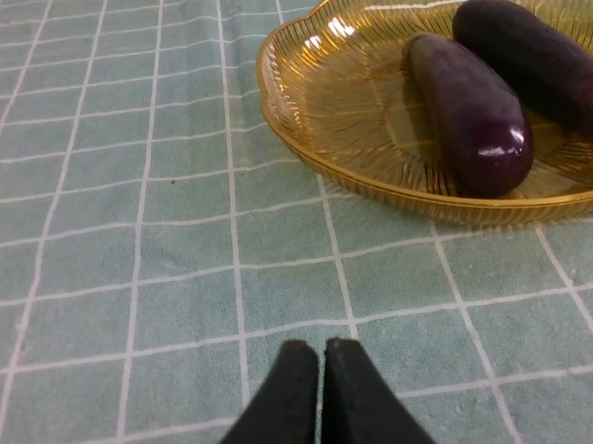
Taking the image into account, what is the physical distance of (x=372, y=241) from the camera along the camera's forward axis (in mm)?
312

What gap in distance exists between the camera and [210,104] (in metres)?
0.421

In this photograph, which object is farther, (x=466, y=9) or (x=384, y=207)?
(x=466, y=9)

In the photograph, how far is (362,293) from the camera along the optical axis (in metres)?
0.288

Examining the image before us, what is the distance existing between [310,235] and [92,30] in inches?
12.18

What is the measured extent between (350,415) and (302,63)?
0.342 m

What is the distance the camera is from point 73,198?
14.12 inches

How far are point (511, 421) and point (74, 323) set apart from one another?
18.6 centimetres

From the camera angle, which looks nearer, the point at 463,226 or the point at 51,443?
the point at 51,443

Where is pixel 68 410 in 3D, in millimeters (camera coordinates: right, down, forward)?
(-89, 74, 257)

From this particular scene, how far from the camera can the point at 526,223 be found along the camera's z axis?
31.1cm

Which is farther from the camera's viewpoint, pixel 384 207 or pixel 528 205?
pixel 384 207

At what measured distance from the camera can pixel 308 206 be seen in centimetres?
33.6

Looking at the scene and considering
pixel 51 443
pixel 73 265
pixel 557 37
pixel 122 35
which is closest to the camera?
pixel 51 443

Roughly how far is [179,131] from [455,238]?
0.605 feet

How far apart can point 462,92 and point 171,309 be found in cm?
17.5

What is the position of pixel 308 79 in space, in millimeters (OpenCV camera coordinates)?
(7, -89, 408)

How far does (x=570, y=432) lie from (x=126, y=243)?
21.5 cm

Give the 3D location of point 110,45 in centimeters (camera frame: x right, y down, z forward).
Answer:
(-14.1, -13.4, 50.1)

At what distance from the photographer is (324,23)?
42.2 centimetres

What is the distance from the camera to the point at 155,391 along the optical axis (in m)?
0.260

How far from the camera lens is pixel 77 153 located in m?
0.392

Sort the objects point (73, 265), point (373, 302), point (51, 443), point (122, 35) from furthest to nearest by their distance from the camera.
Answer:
point (122, 35), point (73, 265), point (373, 302), point (51, 443)
